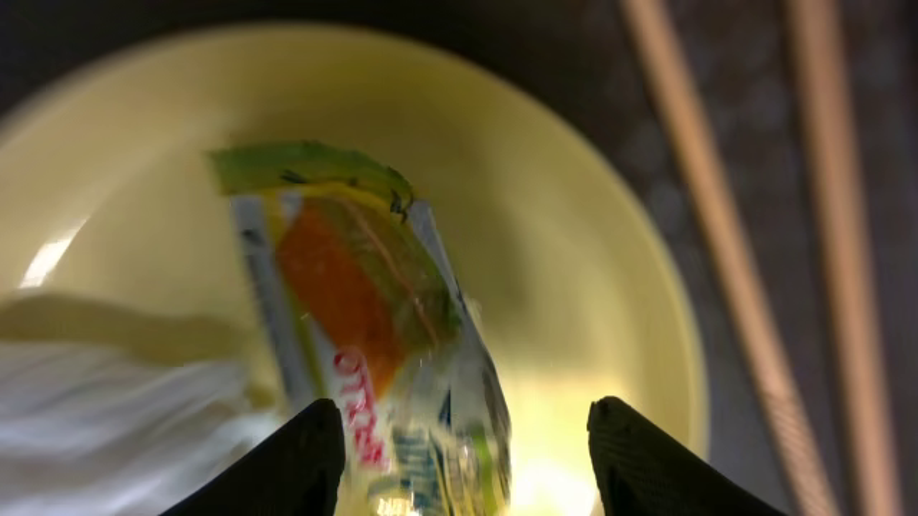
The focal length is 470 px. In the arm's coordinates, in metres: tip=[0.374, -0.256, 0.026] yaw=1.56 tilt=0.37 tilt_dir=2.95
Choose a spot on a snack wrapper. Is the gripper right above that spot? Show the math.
Snack wrapper: at (375, 338)
Where the gripper would land: (452, 380)
Error right in the picture ≈ -0.017 m
Error up in the picture ≈ 0.014 m
Picture right, in the arm's axes = (cos(yaw), sin(yaw)) = (cos(1.56), sin(1.56)) = (0.011, 1.000)
Picture up, in the arm's axes = (-sin(yaw), cos(yaw)) = (-1.000, 0.011)
Move = error right × picture right + error up × picture up = -0.017 × (0.011, 1.000) + 0.014 × (-1.000, 0.011) = (-0.014, -0.017) m
Goal = tip + move = (0.374, -0.256) + (-0.014, -0.017) = (0.360, -0.273) m
Length of the move = √((-0.014)² + (-0.017)²) = 0.022 m
Lined up (within 0.02 m)? 0.022 ≥ 0.02, so no
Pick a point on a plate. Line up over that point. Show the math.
Plate: at (122, 274)
Where the gripper would land: (452, 380)
Error right in the picture ≈ -0.080 m
Error up in the picture ≈ 0.027 m
Picture right, in the arm's axes = (cos(yaw), sin(yaw)) = (cos(1.56), sin(1.56)) = (0.011, 1.000)
Picture up, in the arm's axes = (-sin(yaw), cos(yaw)) = (-1.000, 0.011)
Move = error right × picture right + error up × picture up = -0.080 × (0.011, 1.000) + 0.027 × (-1.000, 0.011) = (-0.028, -0.080) m
Goal = tip + move = (0.374, -0.256) + (-0.028, -0.080) = (0.346, -0.336) m
Length of the move = √((-0.028)² + (-0.080)²) = 0.085 m
Lined up before the move (within 0.02 m)? 0.085 ≥ 0.02, so no
